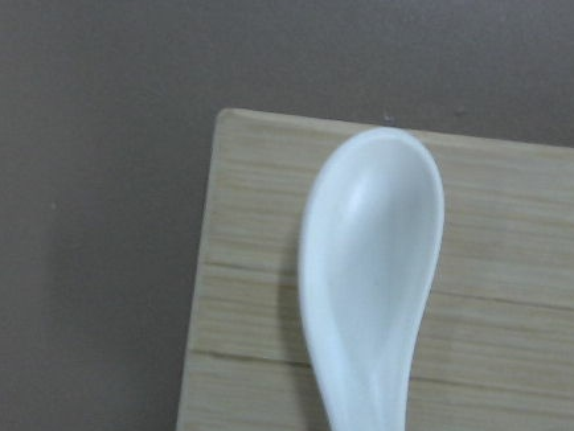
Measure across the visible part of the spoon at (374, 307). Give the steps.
Real span ≈ 3.0 cm
Edges: (299, 296), (422, 315)
Apparent span = √((422 - 299)² + (315 - 296)²) = 124 px
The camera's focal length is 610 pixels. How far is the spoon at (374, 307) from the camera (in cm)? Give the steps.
Distance = focal length · real span / apparent span = 610 · 3.0 / 124 = 14.8 cm
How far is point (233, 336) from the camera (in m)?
0.157
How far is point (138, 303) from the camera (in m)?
0.175
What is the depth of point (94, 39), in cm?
17.9
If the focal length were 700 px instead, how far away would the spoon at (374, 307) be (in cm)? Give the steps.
Distance = focal length · real span / apparent span = 700 · 3.0 / 124 = 16.9 cm
